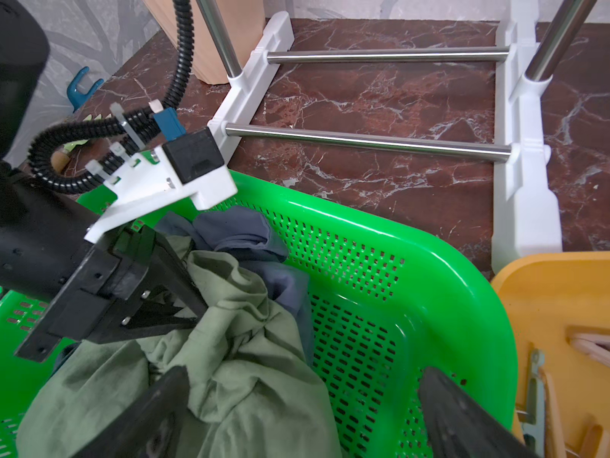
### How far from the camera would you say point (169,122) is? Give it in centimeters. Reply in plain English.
The range from the camera to point (169,122) is 14.4 cm.

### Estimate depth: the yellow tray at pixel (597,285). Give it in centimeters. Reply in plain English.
The yellow tray at pixel (597,285) is at a depth of 19.9 cm.

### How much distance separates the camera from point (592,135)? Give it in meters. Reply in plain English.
The camera sees point (592,135) at a depth of 0.290 m.

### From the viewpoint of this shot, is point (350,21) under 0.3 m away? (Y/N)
N

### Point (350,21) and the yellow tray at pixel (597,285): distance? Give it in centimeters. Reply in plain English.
The actual distance between point (350,21) and the yellow tray at pixel (597,285) is close to 52.7 cm.

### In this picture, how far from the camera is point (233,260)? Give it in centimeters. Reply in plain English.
In camera coordinates, point (233,260) has a depth of 20.7 cm.

